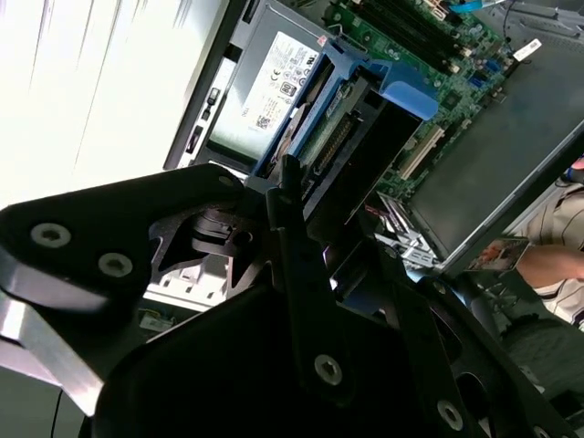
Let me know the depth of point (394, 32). Roughly 406 millimetres
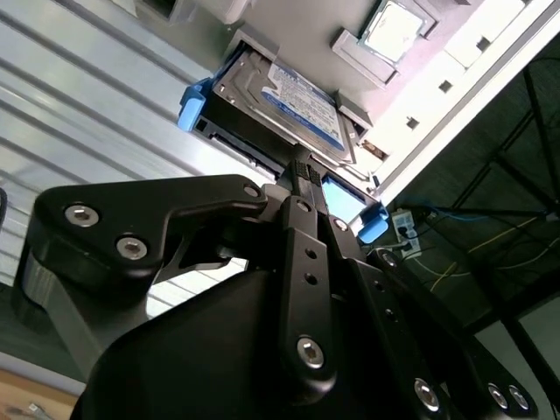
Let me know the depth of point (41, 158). Roughly 353 millimetres
